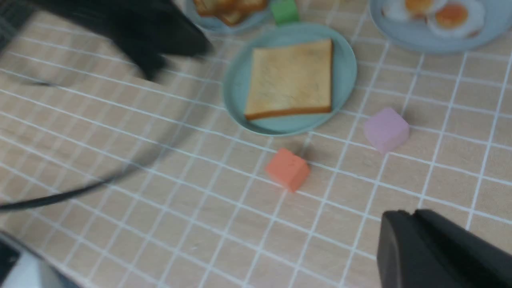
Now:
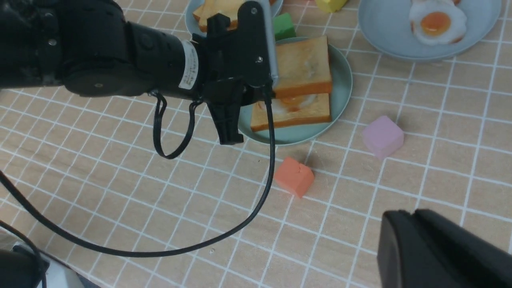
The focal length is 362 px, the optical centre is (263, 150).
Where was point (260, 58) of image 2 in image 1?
moved
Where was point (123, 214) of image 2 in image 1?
[104, 203]
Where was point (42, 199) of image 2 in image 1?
[19, 183]
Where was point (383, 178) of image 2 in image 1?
[383, 174]
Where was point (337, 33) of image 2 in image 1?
[343, 19]
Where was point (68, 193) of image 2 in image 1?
[48, 178]
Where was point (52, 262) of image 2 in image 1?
[24, 252]
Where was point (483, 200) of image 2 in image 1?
[493, 203]
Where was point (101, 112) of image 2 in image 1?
[89, 94]
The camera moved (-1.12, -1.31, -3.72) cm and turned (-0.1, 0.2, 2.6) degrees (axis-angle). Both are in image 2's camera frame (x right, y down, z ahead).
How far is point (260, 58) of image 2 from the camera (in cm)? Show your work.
Match in image 1: it moved, so can't triangulate
Estimated depth ≈ 34.6 cm
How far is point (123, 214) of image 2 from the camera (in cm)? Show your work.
Match in image 1: (104, 203)
Lens distortion: small
With the camera's turn undone = (104, 203) rotated by (0.1, -0.2, -2.6) degrees = (105, 210)
Disparity in x = 105 - 123 = -18 px
Pixels from centre = 105 - 263 = -158 px
Depth = (focal length · move right - pixels from centre · move ahead) / disparity = (362 · (-1.12) - (-158) · (-3.72)) / (-18) = (-405.44 - 587.76) / (-18) = -993.2 / (-18) = 55.2 cm
